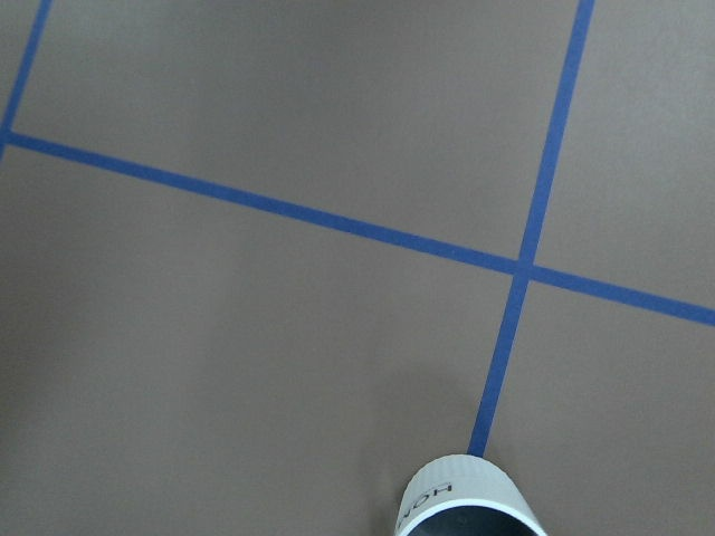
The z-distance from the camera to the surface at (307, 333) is 34 centimetres.
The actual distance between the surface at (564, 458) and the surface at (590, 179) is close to 18 centimetres.
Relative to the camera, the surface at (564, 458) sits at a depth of 32 centimetres.
